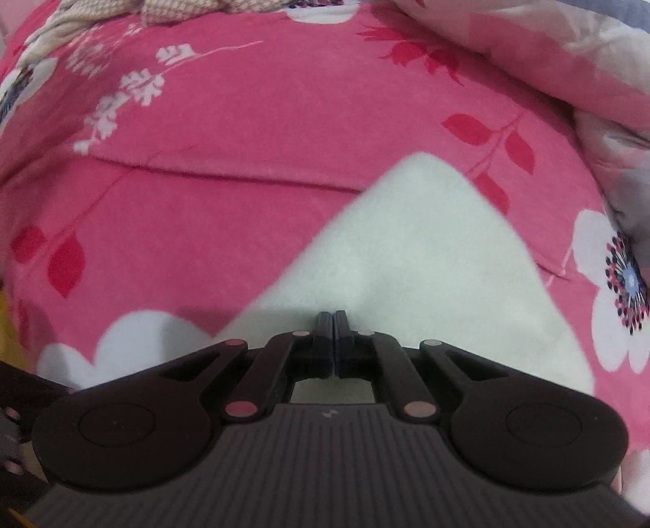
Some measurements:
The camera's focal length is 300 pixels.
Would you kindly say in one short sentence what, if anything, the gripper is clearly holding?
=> The gripper does not appear to be clearly holding anything.
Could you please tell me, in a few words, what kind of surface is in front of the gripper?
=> A bed with floral bedding
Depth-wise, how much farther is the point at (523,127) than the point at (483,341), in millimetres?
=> 87
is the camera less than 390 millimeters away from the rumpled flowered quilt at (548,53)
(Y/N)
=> Y
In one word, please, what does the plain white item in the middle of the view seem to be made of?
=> Fabric
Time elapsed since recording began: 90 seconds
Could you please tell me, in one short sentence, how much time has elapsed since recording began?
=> 90 seconds have elapsed since recording began.
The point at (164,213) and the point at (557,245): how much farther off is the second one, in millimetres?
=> 34
